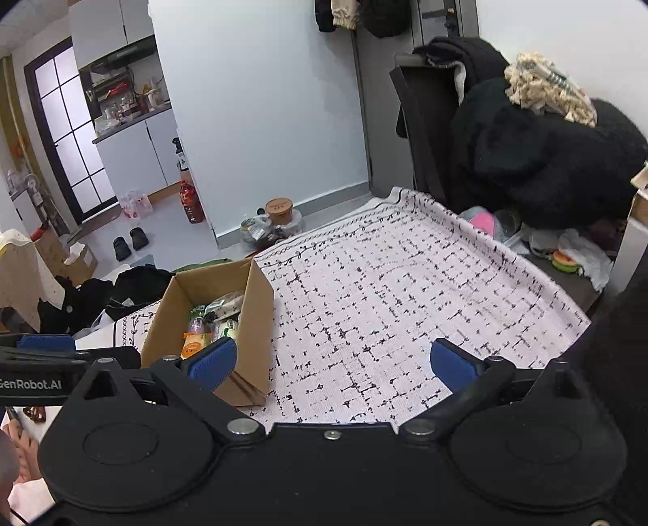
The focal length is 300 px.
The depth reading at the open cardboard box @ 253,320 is 0.381 m.
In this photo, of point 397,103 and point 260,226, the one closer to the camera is point 397,103.
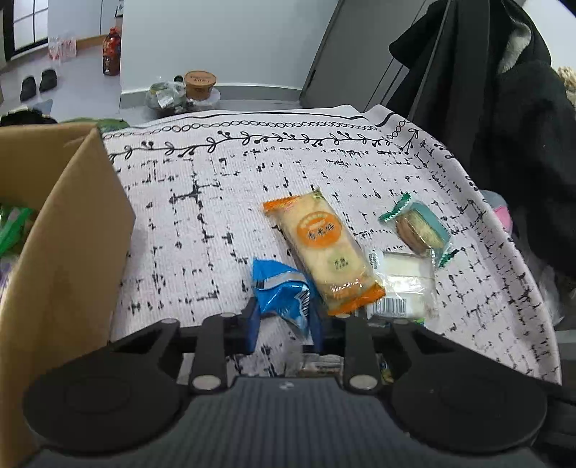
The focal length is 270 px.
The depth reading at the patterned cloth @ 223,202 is 0.208 m.
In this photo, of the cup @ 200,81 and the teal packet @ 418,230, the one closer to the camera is the teal packet.
